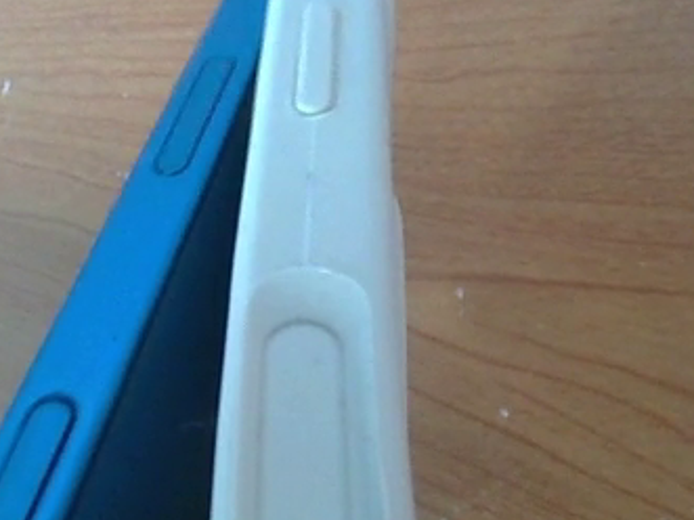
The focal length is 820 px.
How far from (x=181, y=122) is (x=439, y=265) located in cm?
10.8

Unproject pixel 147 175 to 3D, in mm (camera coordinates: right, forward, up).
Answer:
(-19, 81, 8)

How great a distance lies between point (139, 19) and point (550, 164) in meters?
0.167

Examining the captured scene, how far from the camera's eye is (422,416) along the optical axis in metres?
0.181

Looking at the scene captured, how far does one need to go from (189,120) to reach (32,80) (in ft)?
0.862

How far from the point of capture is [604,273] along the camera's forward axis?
0.526ft

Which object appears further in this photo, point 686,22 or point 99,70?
point 99,70

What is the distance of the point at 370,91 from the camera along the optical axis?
3.14 inches

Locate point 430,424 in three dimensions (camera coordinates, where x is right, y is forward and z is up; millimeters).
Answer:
(19, 179, -36)

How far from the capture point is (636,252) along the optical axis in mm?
157

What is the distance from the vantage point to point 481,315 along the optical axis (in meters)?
0.176

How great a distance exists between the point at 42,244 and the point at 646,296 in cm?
21.7

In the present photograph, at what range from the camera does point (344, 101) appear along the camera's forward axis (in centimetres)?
7.9

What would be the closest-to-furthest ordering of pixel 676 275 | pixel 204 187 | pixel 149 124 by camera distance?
pixel 204 187 → pixel 676 275 → pixel 149 124

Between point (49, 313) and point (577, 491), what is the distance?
197 mm

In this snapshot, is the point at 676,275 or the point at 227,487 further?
the point at 676,275

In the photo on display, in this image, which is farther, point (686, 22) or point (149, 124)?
point (149, 124)

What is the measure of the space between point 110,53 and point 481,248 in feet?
0.556

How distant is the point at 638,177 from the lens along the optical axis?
0.525 ft

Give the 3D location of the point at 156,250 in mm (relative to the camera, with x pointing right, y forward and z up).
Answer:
(-17, 73, 1)

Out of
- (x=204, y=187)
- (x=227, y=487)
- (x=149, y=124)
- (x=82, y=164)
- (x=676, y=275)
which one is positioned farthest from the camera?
(x=82, y=164)

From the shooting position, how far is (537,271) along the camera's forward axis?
0.169m

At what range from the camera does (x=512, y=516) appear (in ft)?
0.531
